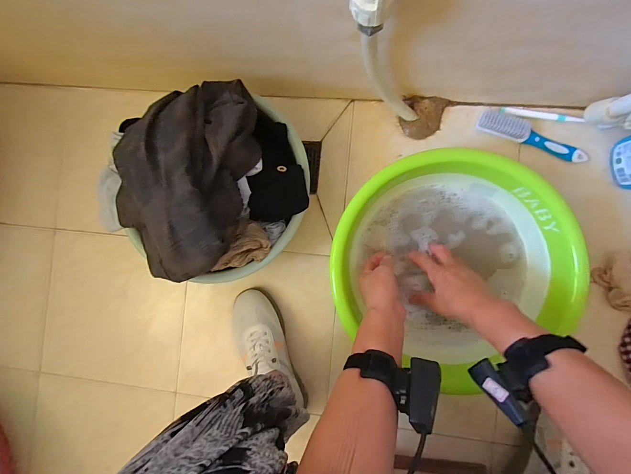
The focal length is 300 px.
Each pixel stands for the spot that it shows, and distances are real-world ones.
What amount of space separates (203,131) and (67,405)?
705 millimetres

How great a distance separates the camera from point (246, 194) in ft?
1.382

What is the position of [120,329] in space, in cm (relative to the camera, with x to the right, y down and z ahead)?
(-40.5, 19.1, 63.1)

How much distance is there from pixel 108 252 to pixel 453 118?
2.408 ft

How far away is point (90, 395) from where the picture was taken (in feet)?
2.070

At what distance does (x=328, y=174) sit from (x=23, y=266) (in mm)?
724

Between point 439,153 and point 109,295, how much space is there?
0.691 m

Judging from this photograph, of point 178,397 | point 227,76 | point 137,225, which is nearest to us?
point 137,225

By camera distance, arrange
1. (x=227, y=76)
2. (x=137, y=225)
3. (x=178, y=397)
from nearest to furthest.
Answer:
(x=137, y=225)
(x=227, y=76)
(x=178, y=397)

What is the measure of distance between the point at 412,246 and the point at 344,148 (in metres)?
0.227

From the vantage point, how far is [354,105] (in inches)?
22.81

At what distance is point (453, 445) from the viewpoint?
1.797 feet

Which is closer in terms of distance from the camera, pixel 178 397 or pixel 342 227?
pixel 342 227

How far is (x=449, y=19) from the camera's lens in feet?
1.214

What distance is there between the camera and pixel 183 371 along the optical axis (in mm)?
610

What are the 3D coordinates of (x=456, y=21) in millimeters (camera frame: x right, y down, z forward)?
(172, -262, 370)

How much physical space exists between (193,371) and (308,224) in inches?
14.66

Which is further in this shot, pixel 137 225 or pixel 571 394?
pixel 137 225

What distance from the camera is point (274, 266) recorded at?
59.2cm

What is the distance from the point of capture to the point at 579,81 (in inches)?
18.51

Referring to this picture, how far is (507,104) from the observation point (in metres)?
0.538

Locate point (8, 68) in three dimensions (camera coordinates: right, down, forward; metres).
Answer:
(-0.662, -0.363, 0.657)
